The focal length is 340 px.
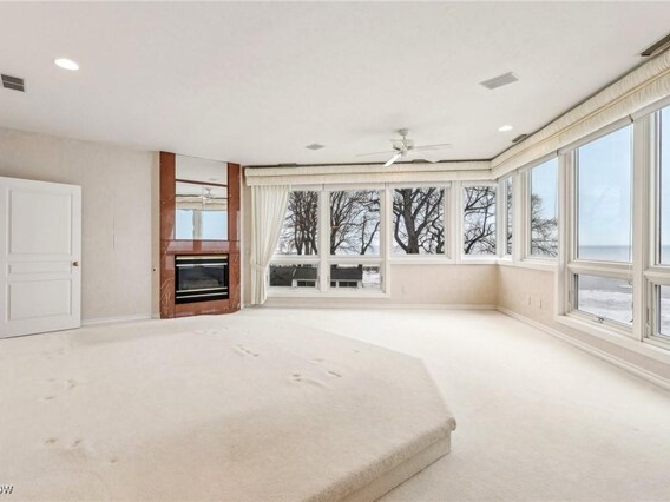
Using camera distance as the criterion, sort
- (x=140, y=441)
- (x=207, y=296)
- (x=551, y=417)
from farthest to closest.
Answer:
(x=207, y=296)
(x=551, y=417)
(x=140, y=441)

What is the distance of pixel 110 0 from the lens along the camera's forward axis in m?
2.00

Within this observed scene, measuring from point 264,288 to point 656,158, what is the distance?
209 inches

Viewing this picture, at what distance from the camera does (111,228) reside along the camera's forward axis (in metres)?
4.79

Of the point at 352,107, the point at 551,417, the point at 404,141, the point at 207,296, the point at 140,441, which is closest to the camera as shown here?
the point at 140,441

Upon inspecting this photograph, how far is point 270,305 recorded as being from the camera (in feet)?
20.4

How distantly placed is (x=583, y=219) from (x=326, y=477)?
4003mm

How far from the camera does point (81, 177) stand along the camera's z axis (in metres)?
4.57

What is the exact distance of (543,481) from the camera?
5.32 ft

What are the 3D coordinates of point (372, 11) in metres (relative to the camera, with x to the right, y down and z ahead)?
(0.23, -1.50, 2.14)

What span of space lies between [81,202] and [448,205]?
568 centimetres

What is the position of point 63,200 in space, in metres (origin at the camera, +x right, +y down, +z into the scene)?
(-3.51, -0.65, 4.29)

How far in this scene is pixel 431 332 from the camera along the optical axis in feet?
14.5

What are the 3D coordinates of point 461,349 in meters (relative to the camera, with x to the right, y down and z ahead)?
(1.35, 1.05, 3.70)

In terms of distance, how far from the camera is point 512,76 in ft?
9.70

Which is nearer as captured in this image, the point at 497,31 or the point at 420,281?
the point at 497,31

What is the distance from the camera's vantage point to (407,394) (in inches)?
89.2

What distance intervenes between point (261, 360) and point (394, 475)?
1603mm

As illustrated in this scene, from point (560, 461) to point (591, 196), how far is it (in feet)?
10.2

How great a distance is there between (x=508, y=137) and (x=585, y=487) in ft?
13.6

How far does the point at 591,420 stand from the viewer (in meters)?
2.21

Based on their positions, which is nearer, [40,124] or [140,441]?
[140,441]

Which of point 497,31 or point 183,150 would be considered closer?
point 497,31
